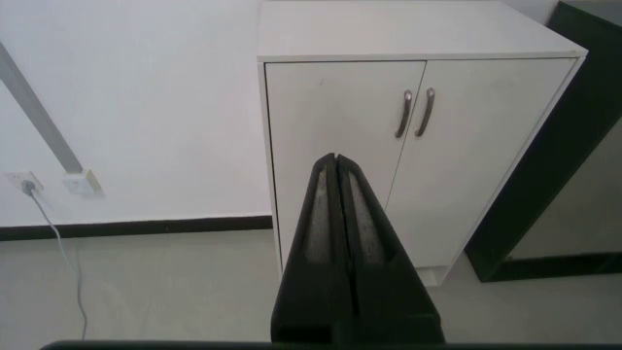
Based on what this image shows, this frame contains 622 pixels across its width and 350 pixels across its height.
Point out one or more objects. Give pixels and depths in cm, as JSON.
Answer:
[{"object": "cabinet", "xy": [418, 146], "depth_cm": 62.5}]

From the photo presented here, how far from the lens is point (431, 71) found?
513 mm

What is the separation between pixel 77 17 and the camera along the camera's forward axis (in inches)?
26.72

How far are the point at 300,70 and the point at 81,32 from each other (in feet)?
1.854

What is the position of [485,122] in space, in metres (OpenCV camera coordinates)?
(0.332, -0.108, 0.601)

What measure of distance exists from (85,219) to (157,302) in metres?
0.410

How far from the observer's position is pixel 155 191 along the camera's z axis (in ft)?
3.446

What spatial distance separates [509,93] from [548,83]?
67 mm

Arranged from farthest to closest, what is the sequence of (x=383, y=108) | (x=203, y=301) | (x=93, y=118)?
(x=203, y=301), (x=93, y=118), (x=383, y=108)

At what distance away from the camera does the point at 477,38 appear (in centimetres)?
54.2

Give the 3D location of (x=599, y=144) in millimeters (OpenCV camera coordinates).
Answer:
(614, -73, 673)

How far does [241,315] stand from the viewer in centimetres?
101.7

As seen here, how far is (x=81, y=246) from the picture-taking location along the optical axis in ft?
3.778

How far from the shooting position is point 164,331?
3.208 ft

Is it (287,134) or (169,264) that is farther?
(169,264)

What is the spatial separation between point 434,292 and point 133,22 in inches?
45.21

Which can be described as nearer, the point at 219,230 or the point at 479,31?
the point at 479,31

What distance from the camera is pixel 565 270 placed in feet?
3.722
